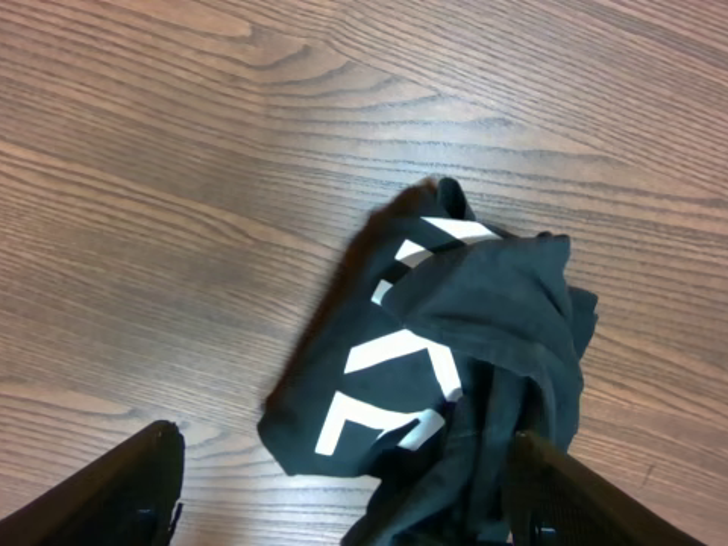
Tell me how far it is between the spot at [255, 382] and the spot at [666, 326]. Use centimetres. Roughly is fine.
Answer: I get 32 cm.
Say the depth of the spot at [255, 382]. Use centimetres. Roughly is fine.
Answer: Estimated at 37 cm.
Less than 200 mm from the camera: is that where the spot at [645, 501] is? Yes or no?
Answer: no
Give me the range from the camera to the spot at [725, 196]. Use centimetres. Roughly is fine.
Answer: I'd say 38 cm.
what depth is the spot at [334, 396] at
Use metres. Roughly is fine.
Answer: Approximately 0.31 m.
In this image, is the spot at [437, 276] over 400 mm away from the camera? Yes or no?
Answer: no
